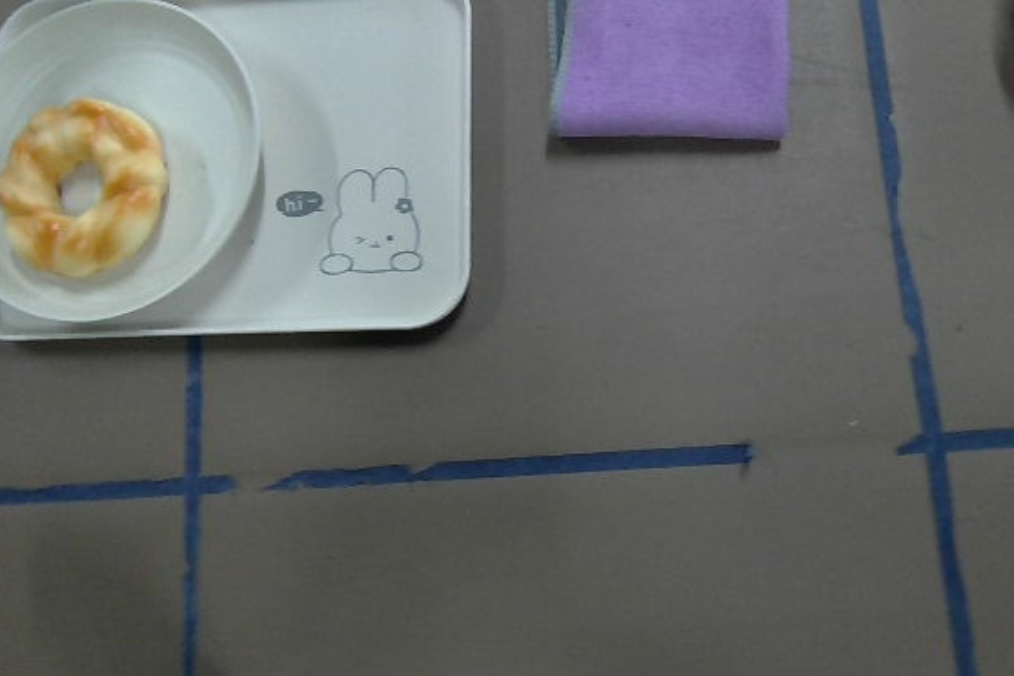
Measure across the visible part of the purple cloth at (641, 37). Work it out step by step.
Actual size ≈ 13.2 cm
Endpoints: (552, 37), (787, 37)
Apparent size = 787 - 552 = 235 px
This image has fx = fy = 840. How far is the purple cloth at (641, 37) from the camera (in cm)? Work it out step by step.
Distance = focal length × actual size / apparent size = 840 × 13.2 / 235 = 47.2 cm
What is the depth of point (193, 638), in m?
0.455
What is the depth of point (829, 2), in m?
0.475
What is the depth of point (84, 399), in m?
0.491
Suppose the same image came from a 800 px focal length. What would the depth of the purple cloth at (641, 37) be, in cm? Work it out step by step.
Distance = focal length × actual size / apparent size = 800 × 13.2 / 235 = 44.9 cm
